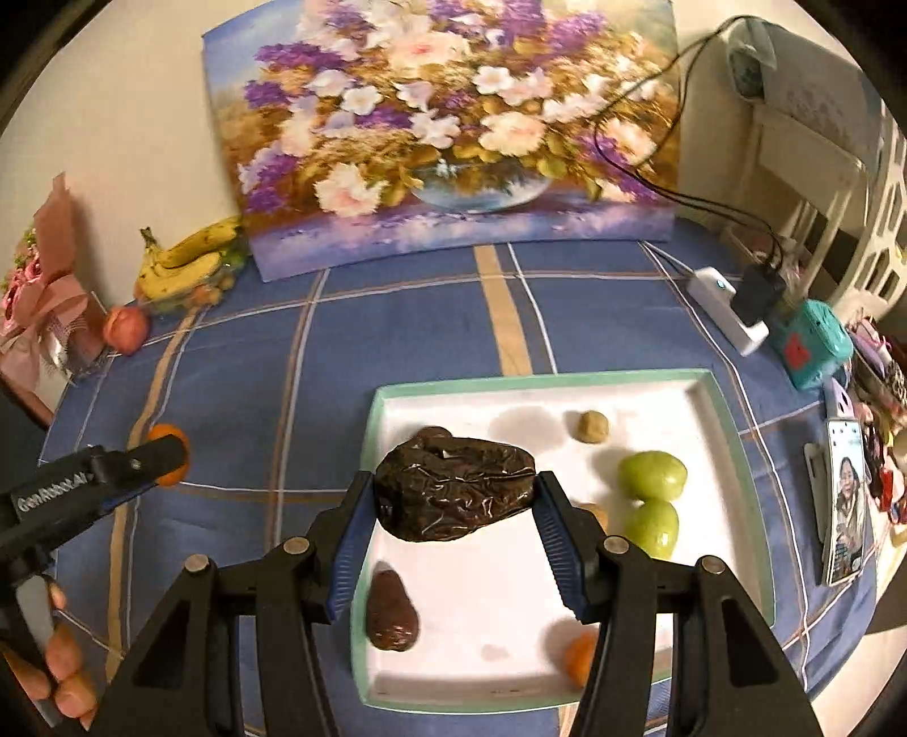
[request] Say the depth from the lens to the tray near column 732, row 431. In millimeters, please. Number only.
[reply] 216
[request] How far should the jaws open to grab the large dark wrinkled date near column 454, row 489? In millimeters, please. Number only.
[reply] 55
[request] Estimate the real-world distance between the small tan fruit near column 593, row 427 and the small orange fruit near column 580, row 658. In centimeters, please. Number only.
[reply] 16.1
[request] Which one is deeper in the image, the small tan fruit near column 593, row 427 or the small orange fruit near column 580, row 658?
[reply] small tan fruit
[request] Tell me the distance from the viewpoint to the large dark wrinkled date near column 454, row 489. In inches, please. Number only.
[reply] 4.5
